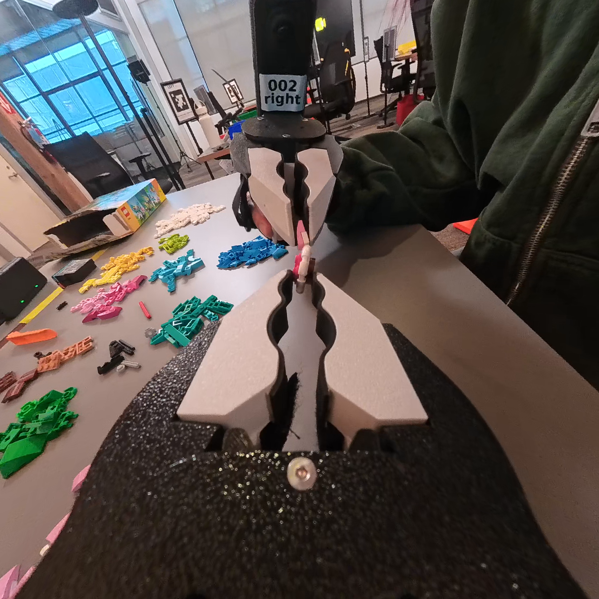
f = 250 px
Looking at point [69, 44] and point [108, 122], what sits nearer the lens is point [69, 44].
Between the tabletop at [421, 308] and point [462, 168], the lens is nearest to the tabletop at [421, 308].
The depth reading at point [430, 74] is 8.5 ft.
